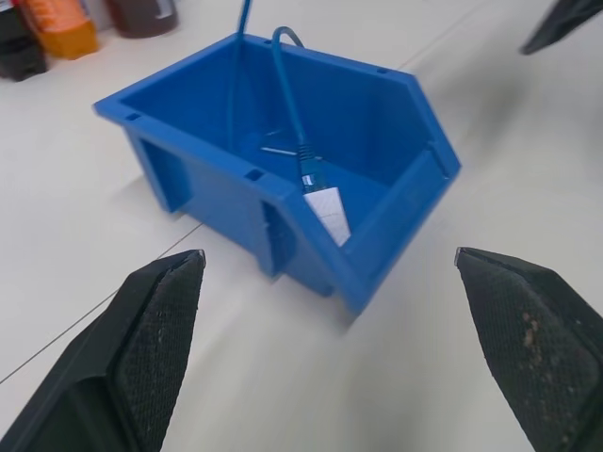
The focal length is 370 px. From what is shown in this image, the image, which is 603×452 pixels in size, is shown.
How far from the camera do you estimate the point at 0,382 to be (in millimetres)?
197

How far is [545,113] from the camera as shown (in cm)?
33.0

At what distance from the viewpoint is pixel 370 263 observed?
18.2cm

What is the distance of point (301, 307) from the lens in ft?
0.703

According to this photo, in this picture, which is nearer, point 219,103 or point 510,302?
point 510,302

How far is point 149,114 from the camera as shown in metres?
0.241

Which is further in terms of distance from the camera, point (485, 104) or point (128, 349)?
point (485, 104)

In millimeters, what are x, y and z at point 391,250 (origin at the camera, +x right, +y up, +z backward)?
(46, -12, -191)

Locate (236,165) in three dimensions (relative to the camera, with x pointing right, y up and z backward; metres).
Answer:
(-0.030, 0.029, -0.174)

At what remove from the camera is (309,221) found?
158 millimetres

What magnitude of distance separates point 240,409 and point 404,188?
0.138 meters

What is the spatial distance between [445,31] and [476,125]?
0.216 meters

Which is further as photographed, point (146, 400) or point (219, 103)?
point (219, 103)

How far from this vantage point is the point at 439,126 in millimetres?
213

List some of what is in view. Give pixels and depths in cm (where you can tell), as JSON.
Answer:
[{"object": "white coupler", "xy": [328, 209], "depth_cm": 21.6}, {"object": "blue cable", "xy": [287, 94]}]

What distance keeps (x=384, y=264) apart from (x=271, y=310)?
0.071 metres

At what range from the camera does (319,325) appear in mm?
206

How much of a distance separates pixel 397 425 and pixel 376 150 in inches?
6.43
